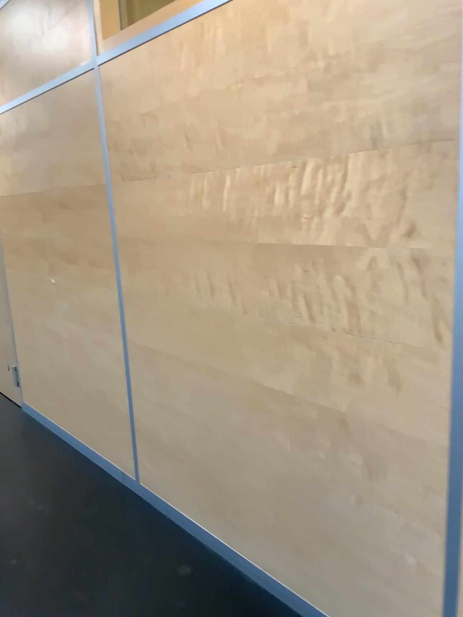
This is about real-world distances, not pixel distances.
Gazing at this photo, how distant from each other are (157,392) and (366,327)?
122 cm

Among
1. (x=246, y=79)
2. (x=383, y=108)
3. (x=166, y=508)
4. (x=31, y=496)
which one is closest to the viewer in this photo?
(x=383, y=108)

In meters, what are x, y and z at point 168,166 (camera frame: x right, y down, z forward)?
(-0.24, -0.52, 1.96)

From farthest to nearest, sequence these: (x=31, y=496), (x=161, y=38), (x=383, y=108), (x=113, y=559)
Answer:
(x=31, y=496) → (x=113, y=559) → (x=161, y=38) → (x=383, y=108)

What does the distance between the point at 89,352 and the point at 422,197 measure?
2.09 meters

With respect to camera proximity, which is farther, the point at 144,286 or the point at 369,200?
the point at 144,286

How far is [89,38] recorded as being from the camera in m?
2.27

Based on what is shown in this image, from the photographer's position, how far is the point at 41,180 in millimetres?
2932

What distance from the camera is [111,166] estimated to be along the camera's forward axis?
7.51 feet

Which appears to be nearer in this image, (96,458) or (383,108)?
(383,108)

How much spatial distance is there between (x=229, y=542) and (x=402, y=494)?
0.96 m

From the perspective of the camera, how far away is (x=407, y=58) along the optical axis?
1184 mm

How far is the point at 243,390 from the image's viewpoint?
186cm

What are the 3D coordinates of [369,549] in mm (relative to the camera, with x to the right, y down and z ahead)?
(414, 740, 1530)

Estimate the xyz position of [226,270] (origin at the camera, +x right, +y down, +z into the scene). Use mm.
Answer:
(-13, -112, 1813)

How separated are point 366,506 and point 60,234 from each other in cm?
214

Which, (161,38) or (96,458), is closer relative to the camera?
(161,38)

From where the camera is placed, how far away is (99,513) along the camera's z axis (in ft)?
8.07

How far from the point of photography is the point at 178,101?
6.08 feet

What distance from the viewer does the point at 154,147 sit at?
2.01 meters

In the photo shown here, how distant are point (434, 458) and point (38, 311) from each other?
273 cm

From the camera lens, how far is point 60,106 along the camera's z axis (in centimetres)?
258

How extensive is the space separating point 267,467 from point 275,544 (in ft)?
0.99
